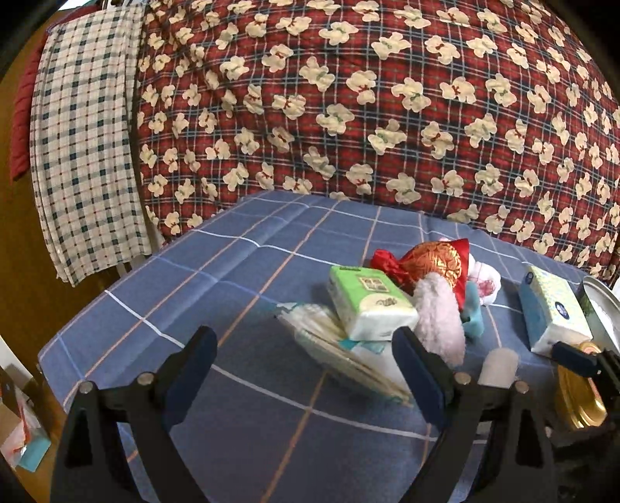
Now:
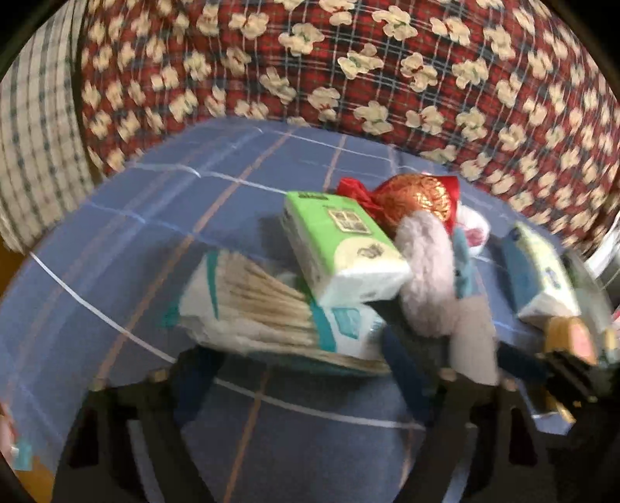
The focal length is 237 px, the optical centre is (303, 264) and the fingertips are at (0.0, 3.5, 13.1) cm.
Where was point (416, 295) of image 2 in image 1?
[425, 335]
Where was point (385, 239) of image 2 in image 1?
[401, 296]
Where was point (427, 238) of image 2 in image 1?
[434, 293]
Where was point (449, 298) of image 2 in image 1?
[453, 336]
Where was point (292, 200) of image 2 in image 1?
[335, 272]
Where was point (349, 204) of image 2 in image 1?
[376, 273]
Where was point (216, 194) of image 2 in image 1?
[274, 263]
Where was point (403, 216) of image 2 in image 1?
[420, 278]
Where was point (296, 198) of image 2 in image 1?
[337, 270]
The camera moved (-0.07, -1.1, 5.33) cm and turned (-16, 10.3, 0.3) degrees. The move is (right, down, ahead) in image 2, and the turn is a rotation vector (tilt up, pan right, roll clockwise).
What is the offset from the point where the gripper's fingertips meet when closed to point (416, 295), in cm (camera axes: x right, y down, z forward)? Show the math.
Same point in image 1: (425, 335)
Lens distortion: too large to triangulate
Depth by eye ≈ 11.5 cm
Right of the camera ≈ 6.0 cm
Down from the camera ≈ 1.6 cm
From the fingertips = (right, down, depth) − fingertips = (6.0, 1.6, 11.5) − (0.0, 3.5, 13.1) = (6.0, -1.9, -1.6) cm
Would the fingertips close on that exact spot? no
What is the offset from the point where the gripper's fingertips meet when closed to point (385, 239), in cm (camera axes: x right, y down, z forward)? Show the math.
Same point in image 1: (401, 296)
Lens distortion: too large to triangulate
Depth by eye ≈ 11.7 cm
Right of the camera ≈ 4.3 cm
Down from the camera ≈ -1.3 cm
From the fingertips = (right, down, depth) − fingertips = (4.3, -1.3, 11.7) − (0.0, 3.5, 13.1) = (4.3, -4.8, -1.4) cm
Would the fingertips close on that exact spot? no
